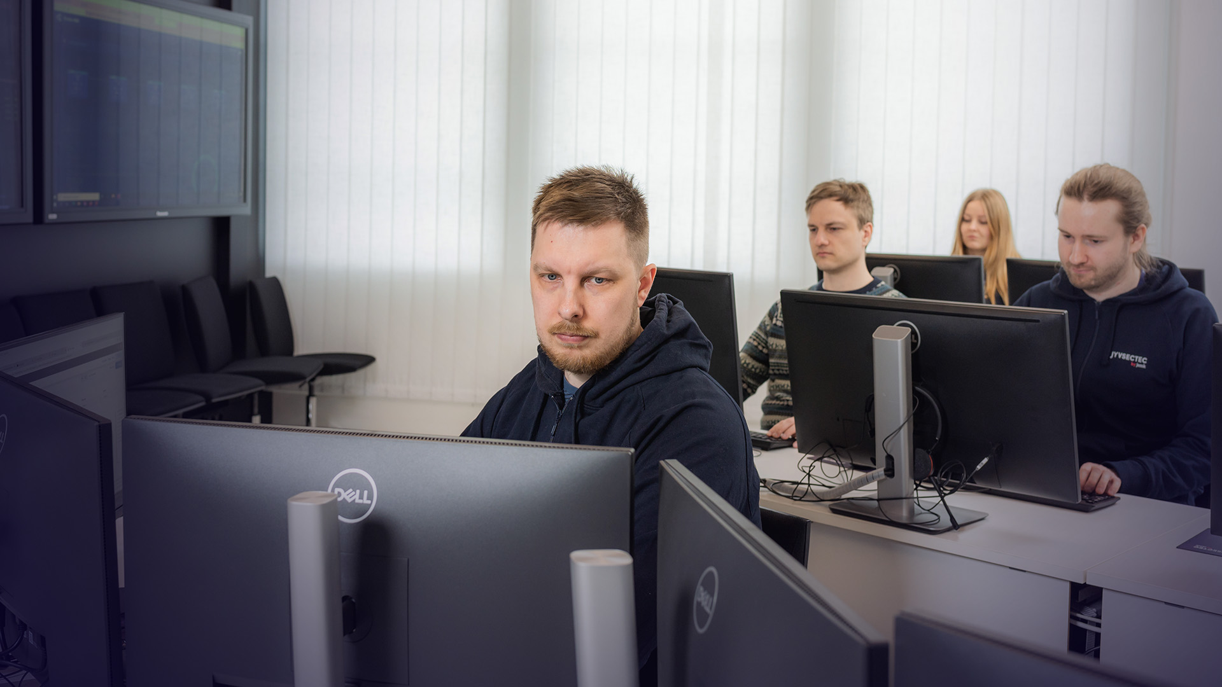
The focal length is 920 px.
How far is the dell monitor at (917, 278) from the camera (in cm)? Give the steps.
Endpoints: (867, 267), (985, 272)
Physical size ≈ 37.7 cm
Apparent size = √((985 − 867)² + (272 − 267)²) = 118 px
Distance = focal length × physical size / apparent size = 920 × 37.7 / 118 = 293.9 cm
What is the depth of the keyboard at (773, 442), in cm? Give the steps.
Endpoints: (750, 437), (792, 445)
Physical size ≈ 12.5 cm
Apparent size = √((792 − 750)² + (445 − 437)²) = 43 px
Distance = focal length × physical size / apparent size = 920 × 12.5 / 43 = 267.4 cm
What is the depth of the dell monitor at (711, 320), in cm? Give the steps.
Endpoints: (728, 272), (737, 405)
Physical size ≈ 36.1 cm
Apparent size = √((737 − 728)² + (405 − 272)²) = 133 px
Distance = focal length × physical size / apparent size = 920 × 36.1 / 133 = 249.7 cm
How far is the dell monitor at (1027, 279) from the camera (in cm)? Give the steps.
Endpoints: (1007, 268), (1060, 268)
Physical size ≈ 17.1 cm
Apparent size = 1060 − 1007 = 53 px
Distance = focal length × physical size / apparent size = 920 × 17.1 / 53 = 296.8 cm
